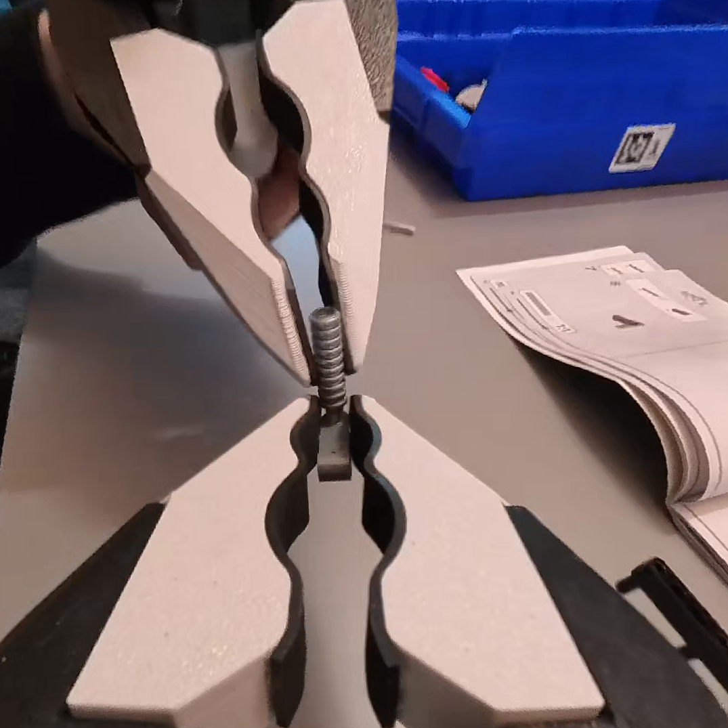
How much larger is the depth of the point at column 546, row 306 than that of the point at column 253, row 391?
70 mm
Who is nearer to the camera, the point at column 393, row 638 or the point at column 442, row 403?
The point at column 393, row 638
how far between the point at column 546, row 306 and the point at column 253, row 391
173 mm
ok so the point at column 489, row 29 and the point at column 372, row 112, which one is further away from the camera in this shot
The point at column 489, row 29
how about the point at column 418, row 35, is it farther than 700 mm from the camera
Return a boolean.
False
